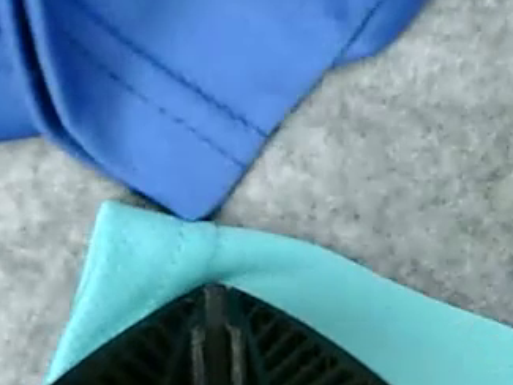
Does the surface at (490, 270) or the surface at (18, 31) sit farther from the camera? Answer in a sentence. The surface at (490, 270) is further.
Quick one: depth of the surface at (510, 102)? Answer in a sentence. The camera is 12 cm from the surface at (510, 102).
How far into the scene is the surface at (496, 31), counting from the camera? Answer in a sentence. The surface at (496, 31) sits about 12 cm away.
